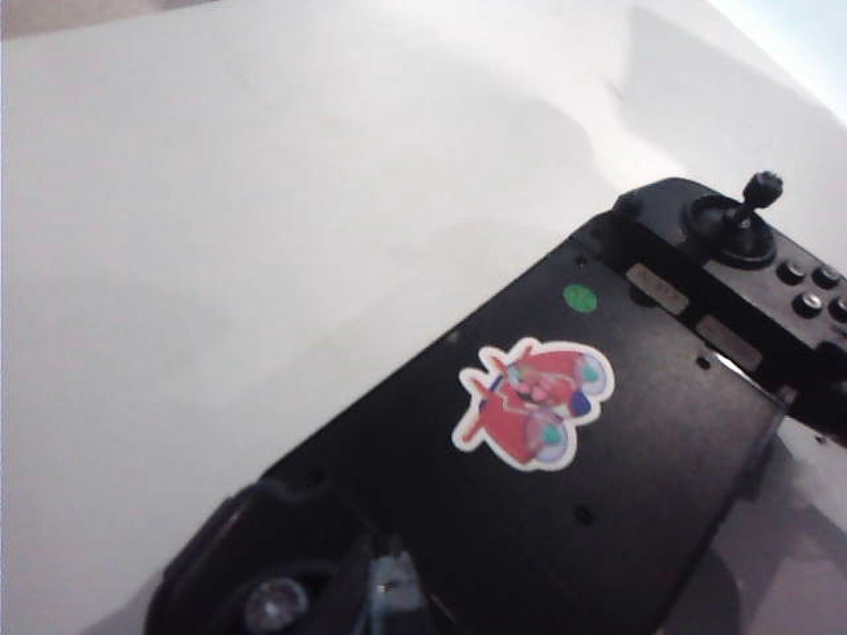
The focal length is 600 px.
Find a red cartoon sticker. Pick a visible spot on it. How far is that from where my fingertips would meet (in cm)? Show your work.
Where the fingertips would meet: pixel (375, 559), depth: about 9.5 cm
Red cartoon sticker: pixel (536, 390), depth: about 15.5 cm
Ahead = object depth - fingertip depth = 15.5 - 9.5 = 6.0 cm
Right of the fingertips: about 3.6 cm
Down from the fingertips: about -1.9 cm
Straight-line distance = sqrt(ahead^2 + right^2 + down^2) = sqrt(6.0^2 + 3.6^2 + (-1.9)^2) = 7.3 cm
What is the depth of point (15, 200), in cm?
16.3
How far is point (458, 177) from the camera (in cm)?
22.9
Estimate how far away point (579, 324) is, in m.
0.172
